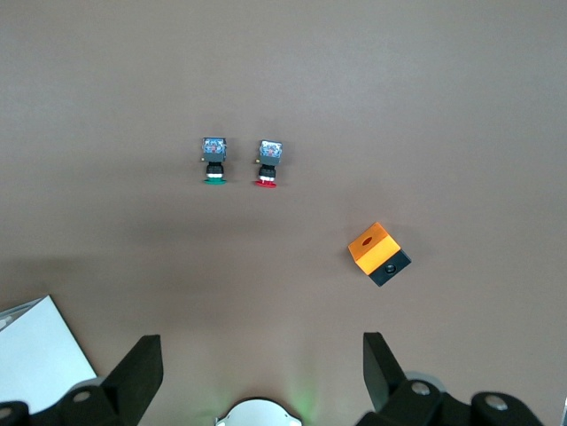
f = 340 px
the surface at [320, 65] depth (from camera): 55.1 centimeters
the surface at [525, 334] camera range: 69.0 centimeters
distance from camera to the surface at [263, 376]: 72.1 centimeters
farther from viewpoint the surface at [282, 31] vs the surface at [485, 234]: The surface at [485, 234]
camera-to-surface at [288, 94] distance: 56.5 centimeters
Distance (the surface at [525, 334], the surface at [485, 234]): 24.5 centimeters
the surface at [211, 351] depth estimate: 70.3 centimeters
